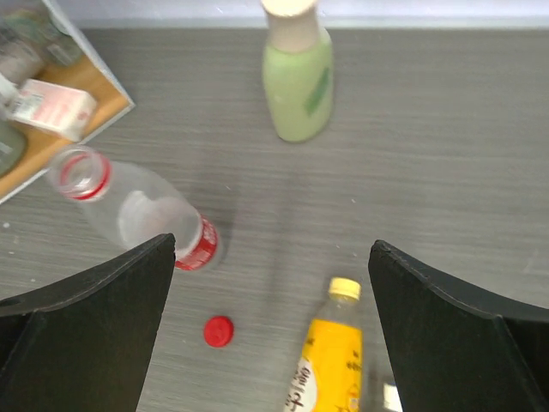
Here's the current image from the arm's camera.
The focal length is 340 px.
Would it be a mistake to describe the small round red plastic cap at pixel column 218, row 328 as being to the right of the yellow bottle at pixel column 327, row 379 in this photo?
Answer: Yes.
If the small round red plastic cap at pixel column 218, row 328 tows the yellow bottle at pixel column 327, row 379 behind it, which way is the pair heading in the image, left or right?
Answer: Left.
